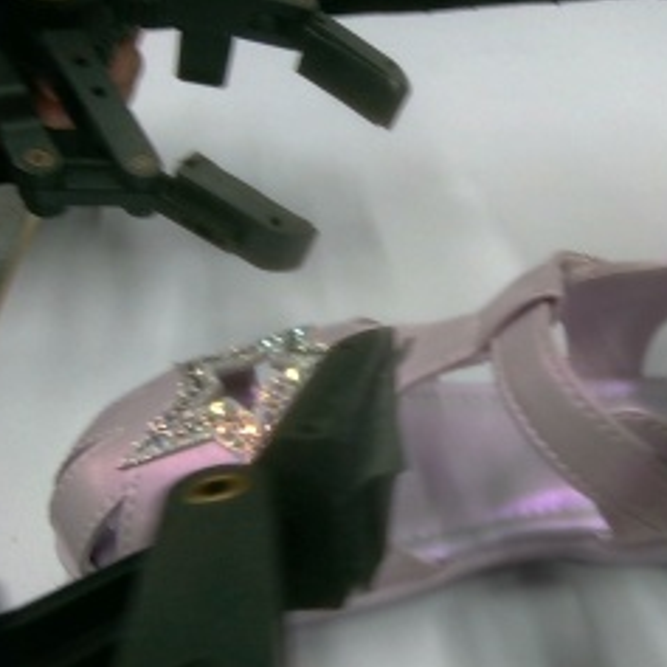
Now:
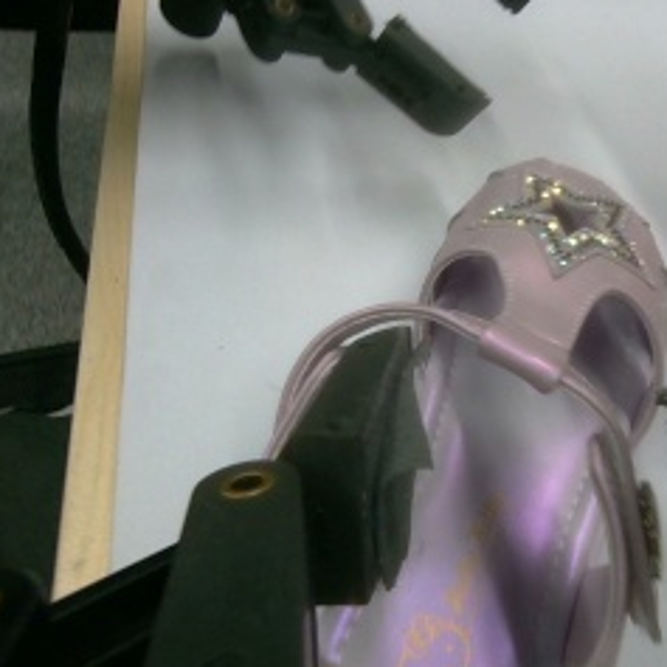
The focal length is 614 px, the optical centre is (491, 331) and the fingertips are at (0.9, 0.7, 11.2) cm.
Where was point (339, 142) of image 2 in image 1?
[201, 284]
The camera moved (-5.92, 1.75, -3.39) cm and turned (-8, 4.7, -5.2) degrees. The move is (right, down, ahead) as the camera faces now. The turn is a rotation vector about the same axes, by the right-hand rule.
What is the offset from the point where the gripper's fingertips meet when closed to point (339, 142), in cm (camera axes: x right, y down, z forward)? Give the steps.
Match in image 1: (201, 284)
Lens distortion: small
Without the rotation = (201, 284) rotated by (8, -4.7, 5.2) degrees = (139, 162)
Parallax in x = 139 - 339 = -200 px
Pixels from centre = 139 - 491 = -352 px
Depth = (focal length * move right - pixels from centre * move ahead) / parallax = (614 * (-5.92) - (-352) * (-3.39)) / (-200) = (-3634.88 - 1193.28) / (-200) = -4828.16 / (-200) = 24.1 cm
Right of the camera = (x - centre x) * depth / focal length = (339 - 491) * 24.1 / 614 = -6.0 cm
Down from the camera = (y - centre y) * depth / focal length = (142 - 331) * 24.1 / 614 = -7.4 cm
Offset = (right, down, depth) - fingertips = (-6.0, -7.4, 24.1) - (0.9, 0.7, 11.2) = (-6.9, -8.1, 12.9) cm
Between the fingers? no
